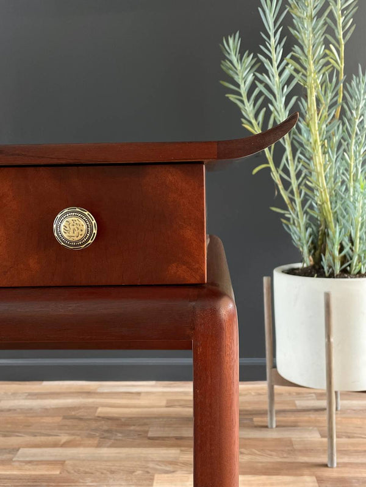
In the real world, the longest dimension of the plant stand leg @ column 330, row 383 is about 0.38 m.
